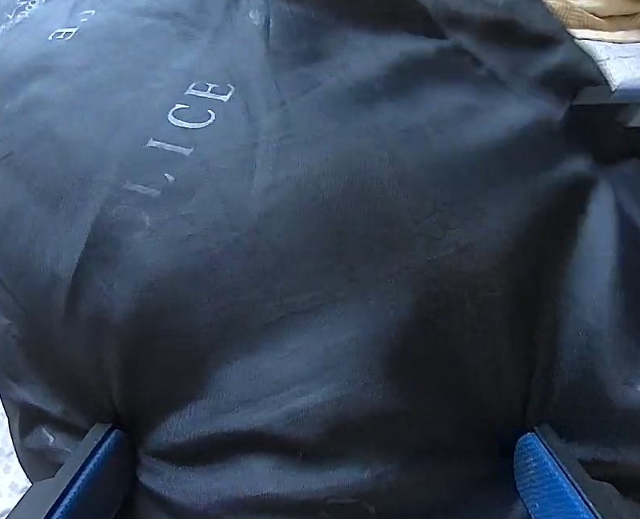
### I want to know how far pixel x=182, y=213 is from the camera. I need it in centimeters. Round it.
11cm

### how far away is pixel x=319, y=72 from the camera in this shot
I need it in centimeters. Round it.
13cm

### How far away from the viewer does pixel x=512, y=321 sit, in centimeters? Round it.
11cm

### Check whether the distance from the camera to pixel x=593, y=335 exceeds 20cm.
Nope

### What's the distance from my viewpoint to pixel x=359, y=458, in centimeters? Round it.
10cm

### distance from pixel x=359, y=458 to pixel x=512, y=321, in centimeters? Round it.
5cm

